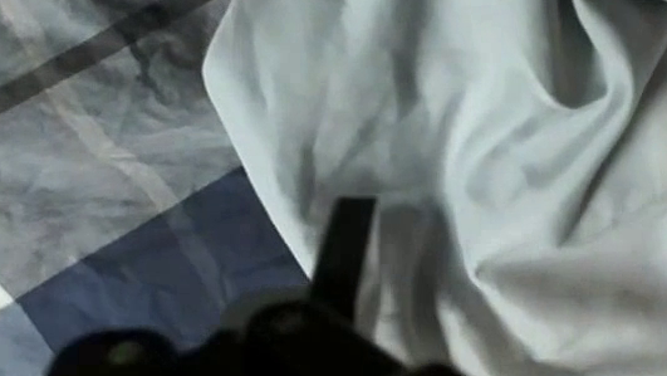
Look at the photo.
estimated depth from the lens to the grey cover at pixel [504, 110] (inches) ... 12.3
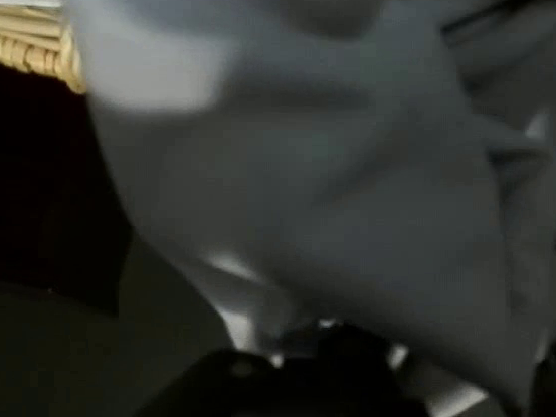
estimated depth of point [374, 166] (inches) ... 5.1
